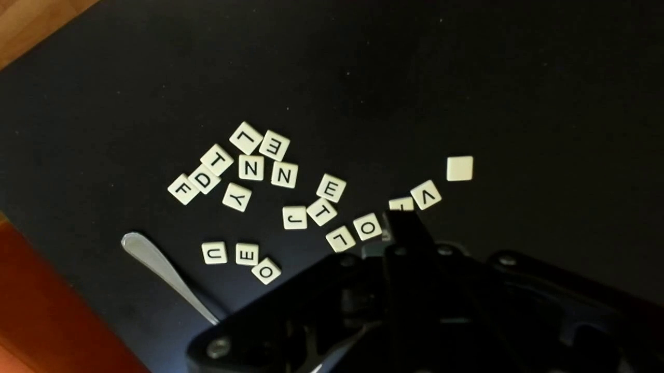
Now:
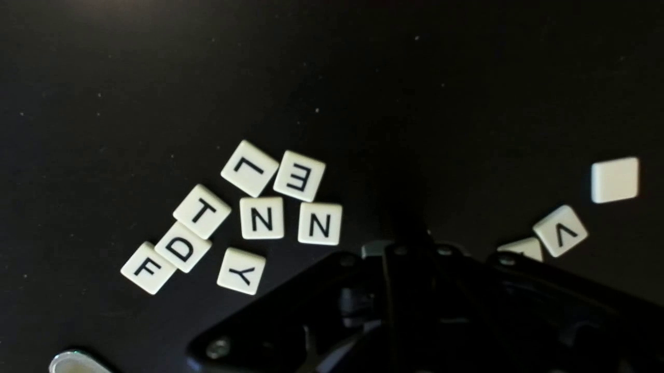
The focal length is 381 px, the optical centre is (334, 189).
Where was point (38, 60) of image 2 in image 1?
[132, 64]
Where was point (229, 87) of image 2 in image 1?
[237, 91]
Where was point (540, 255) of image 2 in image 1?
[412, 207]
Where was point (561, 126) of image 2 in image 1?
[428, 133]
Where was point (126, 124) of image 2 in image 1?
[178, 105]
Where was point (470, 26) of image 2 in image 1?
[378, 71]
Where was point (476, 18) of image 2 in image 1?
[382, 67]
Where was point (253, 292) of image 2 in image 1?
[243, 211]
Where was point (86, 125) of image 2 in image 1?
[155, 103]
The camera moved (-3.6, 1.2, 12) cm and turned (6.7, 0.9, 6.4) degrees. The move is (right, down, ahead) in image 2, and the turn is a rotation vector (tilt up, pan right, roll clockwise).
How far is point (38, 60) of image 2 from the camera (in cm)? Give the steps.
In image 1: (132, 64)
Lens distortion: small
With the camera's turn undone = (132, 64) rotated by (-6.7, -0.9, -6.4) degrees = (120, 134)
Shift in x = 120 - 38 = 82 px
Pixels from centre = 120 - 334 = -214 px
Depth = (focal length × move right - pixels from centre × move ahead) / shift = (381 × (-3.6) - (-214) × 12) / 82 = (-1371.6 - (-2568)) / 82 = 1196.4 / 82 = 14.6 cm
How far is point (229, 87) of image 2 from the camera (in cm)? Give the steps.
In image 1: (237, 91)
Lens distortion: small
With the camera's turn undone = (237, 91) rotated by (-6.7, -0.9, -6.4) degrees = (225, 148)
Shift in y = 148 - 87 = 61 px
Pixels from centre = 148 - 189 = -41 px
Depth = (focal length × move down - pixels from centre × move ahead) / shift = (381 × 1.2 - (-41) × 12) / 61 = (457.2 - (-492)) / 61 = 949.2 / 61 = 15.6 cm
